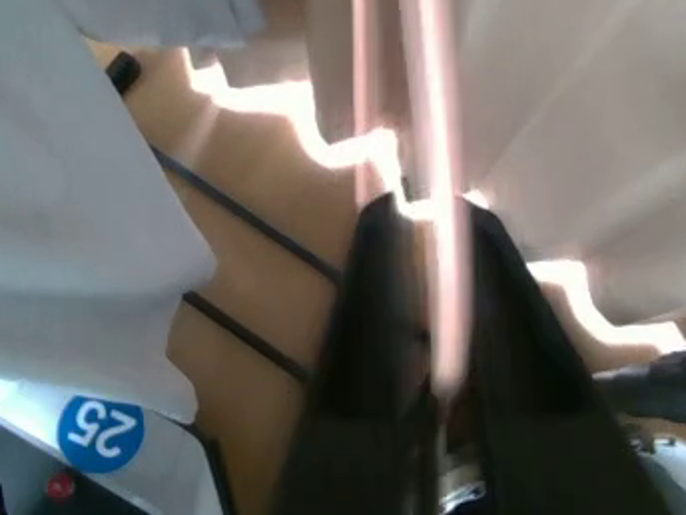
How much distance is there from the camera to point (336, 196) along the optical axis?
41.84 inches

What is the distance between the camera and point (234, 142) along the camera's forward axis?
42.24 inches

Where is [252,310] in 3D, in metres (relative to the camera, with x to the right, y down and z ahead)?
(-0.144, 0.084, 1.048)

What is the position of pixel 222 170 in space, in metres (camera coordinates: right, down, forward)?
(-0.196, -0.142, 1.069)

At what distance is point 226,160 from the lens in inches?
42.13

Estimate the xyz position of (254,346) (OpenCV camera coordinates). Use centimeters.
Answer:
(-14.0, 14.1, 104.0)

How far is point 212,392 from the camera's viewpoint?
1.031m

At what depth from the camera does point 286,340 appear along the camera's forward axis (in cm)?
104.2

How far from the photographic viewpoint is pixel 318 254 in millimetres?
1056

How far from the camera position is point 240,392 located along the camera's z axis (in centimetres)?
103.2

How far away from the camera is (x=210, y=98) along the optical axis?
108.2 centimetres

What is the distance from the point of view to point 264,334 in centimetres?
104.4
